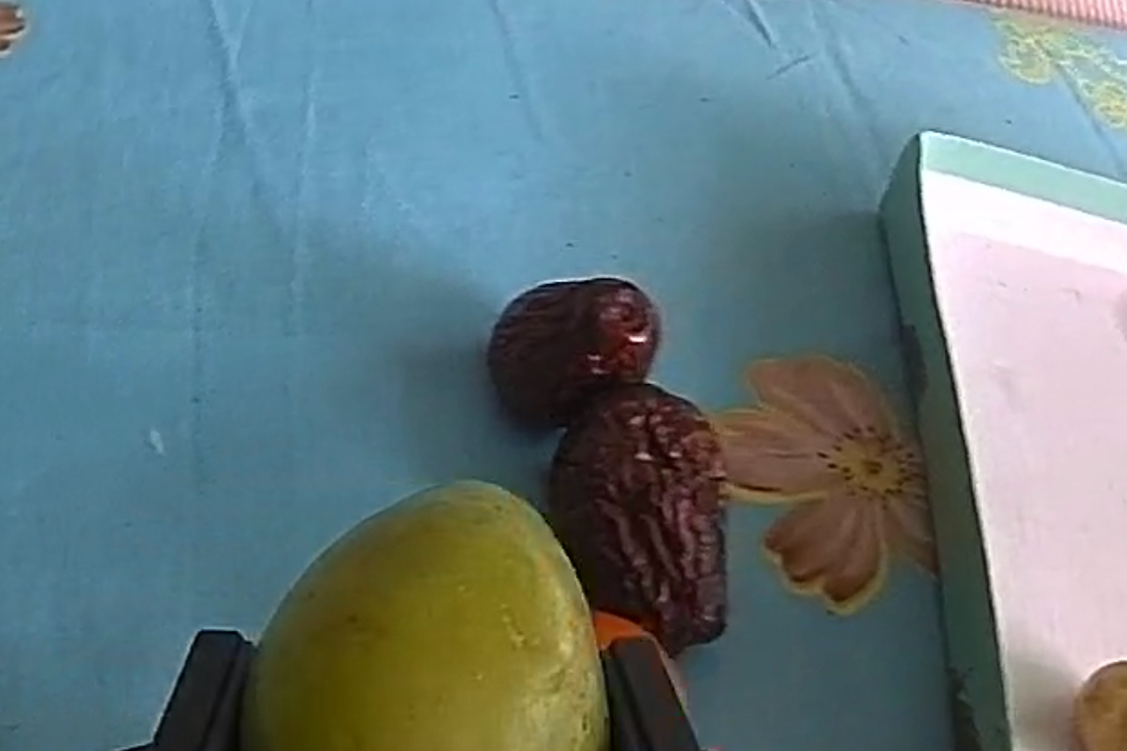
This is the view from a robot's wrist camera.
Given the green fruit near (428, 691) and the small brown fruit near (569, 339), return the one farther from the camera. small brown fruit
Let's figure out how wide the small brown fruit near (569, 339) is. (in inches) 1.0
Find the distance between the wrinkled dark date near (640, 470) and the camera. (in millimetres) 218
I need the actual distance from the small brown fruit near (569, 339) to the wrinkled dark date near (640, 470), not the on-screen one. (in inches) 1.2
